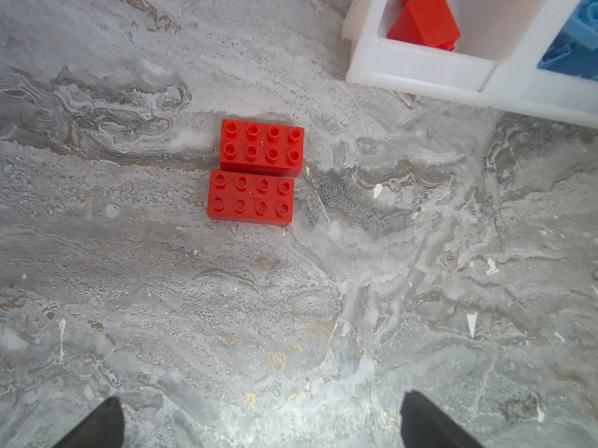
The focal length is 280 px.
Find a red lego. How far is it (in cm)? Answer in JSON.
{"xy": [263, 149], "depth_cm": 21.7}
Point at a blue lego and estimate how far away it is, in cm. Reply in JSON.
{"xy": [591, 65], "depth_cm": 22.4}
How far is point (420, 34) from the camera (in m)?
0.222
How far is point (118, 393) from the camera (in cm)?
21.0
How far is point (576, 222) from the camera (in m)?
0.258
